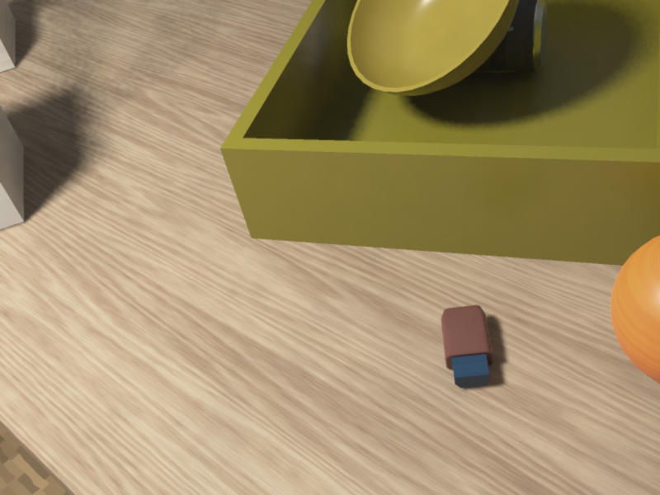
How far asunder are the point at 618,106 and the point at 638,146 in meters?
0.048

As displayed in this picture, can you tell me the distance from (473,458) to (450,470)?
0.041 ft

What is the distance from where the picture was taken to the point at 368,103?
61.4 cm

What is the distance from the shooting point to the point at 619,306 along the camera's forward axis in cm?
37.0

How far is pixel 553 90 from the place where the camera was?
581mm

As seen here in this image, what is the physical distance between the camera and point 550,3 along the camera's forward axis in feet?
2.207

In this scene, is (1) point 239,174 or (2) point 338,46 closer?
(1) point 239,174

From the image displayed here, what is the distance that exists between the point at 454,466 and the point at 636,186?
0.171 meters

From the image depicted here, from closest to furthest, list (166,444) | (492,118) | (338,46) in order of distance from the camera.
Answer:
(166,444) < (492,118) < (338,46)

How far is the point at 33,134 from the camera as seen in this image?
0.682 meters

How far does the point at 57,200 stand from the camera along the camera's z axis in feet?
1.982

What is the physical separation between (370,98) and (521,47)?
121mm

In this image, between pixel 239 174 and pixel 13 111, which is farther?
pixel 13 111

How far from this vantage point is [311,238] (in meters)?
0.511

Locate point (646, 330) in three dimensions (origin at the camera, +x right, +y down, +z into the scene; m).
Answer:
(0.141, 0.037, 0.353)

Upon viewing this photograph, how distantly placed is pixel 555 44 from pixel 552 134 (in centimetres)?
11.9

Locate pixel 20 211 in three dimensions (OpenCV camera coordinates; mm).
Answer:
(-230, -27, 588)

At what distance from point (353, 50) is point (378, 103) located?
0.053m

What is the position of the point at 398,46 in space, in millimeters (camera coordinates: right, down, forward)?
(51, -150, 589)

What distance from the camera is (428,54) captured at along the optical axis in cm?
57.4

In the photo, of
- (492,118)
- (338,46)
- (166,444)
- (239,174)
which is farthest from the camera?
(338,46)

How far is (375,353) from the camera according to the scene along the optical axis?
438 millimetres

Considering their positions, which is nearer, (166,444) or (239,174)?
(166,444)
